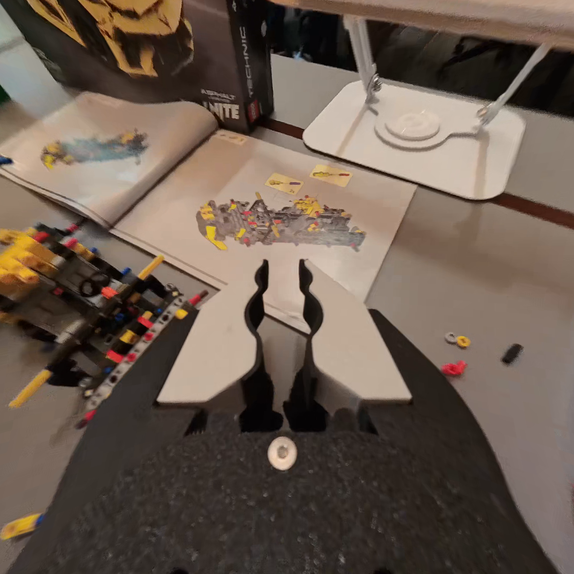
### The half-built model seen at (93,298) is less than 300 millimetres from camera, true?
Yes

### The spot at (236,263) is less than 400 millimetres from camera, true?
Yes

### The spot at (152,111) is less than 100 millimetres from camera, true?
No

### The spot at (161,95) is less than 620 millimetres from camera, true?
Yes

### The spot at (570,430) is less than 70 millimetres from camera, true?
No

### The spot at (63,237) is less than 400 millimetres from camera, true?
Yes

